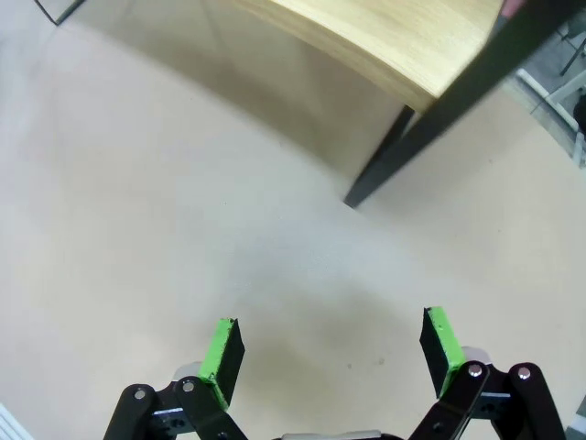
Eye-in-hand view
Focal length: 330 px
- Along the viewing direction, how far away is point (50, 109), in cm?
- Maybe 25 cm.
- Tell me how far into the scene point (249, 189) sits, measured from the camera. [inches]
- Close to 10 in.
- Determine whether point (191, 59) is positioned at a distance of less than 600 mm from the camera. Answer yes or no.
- Yes.
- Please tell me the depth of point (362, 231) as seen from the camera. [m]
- Roughly 0.25 m from the viewpoint.
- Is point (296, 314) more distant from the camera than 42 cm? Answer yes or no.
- No.
